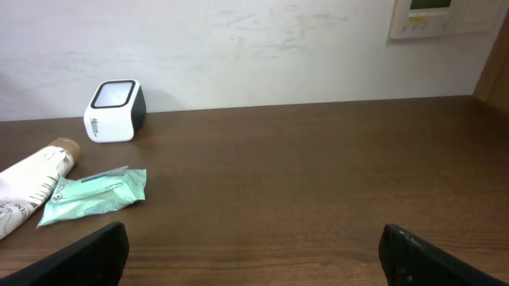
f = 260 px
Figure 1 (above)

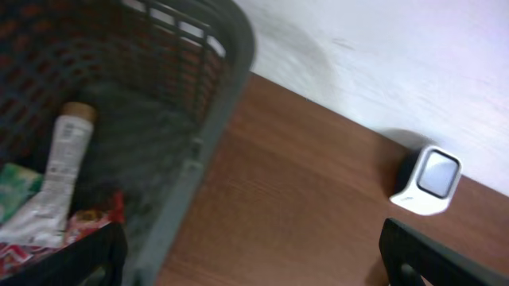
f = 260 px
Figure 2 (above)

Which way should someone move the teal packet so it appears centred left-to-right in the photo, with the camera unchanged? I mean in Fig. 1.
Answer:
Right.
